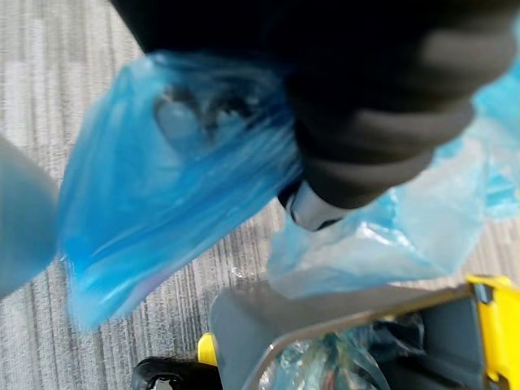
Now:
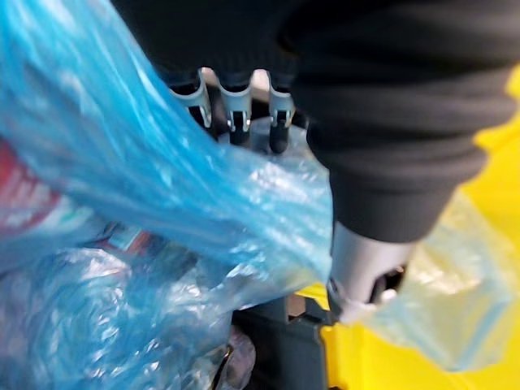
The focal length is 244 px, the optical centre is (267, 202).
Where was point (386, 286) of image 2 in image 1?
on the gripper
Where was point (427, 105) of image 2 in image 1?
moved
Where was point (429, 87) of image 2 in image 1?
moved
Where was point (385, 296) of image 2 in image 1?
on the gripper
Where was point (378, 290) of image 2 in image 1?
on the gripper
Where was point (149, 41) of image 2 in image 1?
on the gripper
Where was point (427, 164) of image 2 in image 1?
moved
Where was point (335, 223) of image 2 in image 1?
on the gripper
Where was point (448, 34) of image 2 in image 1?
on the gripper
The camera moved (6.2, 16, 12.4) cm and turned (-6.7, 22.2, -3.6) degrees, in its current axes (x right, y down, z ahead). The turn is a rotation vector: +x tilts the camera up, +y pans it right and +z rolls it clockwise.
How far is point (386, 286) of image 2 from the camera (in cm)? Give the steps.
In image 1: it moves with the camera, so can't triangulate
Depth by eye ≈ 8.0 cm
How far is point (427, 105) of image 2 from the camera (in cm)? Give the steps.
In image 1: it moved, so can't triangulate
Depth by eye ≈ 4.5 cm
